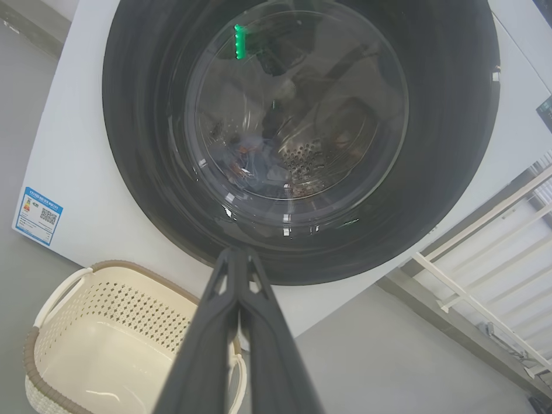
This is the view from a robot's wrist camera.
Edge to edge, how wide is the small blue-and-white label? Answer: 7.1 centimeters
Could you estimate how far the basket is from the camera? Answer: 50.4 centimeters
